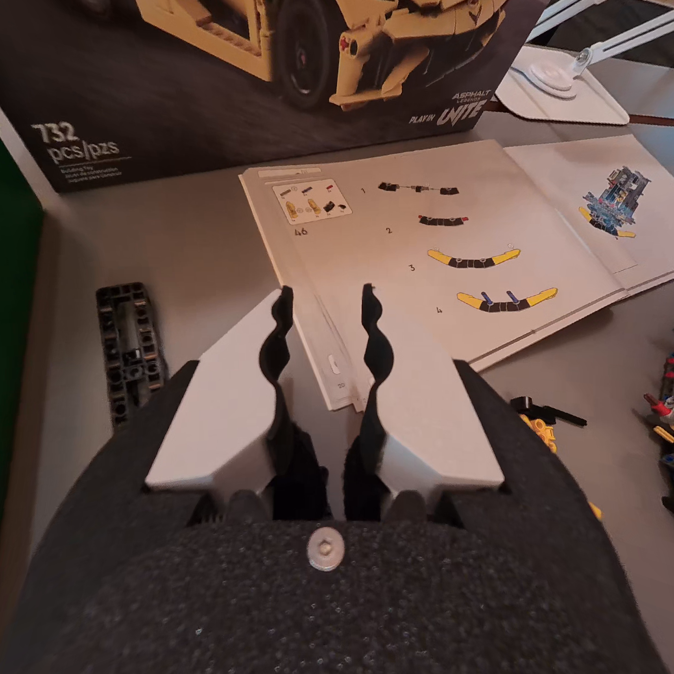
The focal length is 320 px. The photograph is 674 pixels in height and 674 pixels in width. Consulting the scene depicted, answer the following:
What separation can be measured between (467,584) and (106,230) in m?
0.25

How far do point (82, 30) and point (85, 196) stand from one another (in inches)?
3.64

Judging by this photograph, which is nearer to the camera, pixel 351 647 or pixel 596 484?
pixel 351 647

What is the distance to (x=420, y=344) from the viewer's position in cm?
10.2

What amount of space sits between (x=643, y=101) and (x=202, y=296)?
71.4 cm

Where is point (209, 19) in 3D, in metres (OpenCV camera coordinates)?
(-0.066, -0.165, 0.158)

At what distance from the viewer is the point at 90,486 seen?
0.06 meters

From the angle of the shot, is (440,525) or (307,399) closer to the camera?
(440,525)

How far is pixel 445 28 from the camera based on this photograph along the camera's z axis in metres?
0.23

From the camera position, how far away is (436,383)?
0.09 m

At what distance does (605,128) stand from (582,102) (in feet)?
0.16

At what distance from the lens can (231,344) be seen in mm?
101

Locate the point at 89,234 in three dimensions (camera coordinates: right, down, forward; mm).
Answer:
(-155, -64, 193)

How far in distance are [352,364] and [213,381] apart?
0.12 metres

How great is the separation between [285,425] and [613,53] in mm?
647

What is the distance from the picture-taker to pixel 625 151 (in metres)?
0.40

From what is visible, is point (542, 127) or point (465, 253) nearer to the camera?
point (465, 253)

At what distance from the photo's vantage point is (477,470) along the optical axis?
6.7 centimetres

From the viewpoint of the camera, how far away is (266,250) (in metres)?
0.22

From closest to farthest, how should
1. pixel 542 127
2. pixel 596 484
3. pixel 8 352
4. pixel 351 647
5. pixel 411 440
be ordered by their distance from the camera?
pixel 351 647
pixel 411 440
pixel 8 352
pixel 596 484
pixel 542 127

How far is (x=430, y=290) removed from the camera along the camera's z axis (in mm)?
236

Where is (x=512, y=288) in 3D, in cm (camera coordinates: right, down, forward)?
(13.5, -3.8, 24.6)

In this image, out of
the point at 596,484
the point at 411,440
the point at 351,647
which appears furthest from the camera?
the point at 596,484
